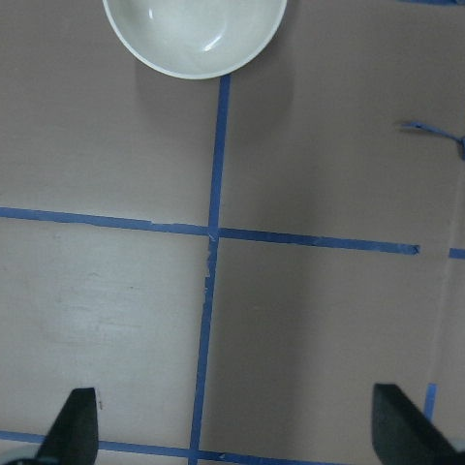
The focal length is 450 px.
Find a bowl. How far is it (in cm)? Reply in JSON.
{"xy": [188, 39], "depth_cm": 42.5}
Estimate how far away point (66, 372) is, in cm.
47.2
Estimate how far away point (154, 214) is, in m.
0.453
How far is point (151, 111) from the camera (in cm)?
44.1
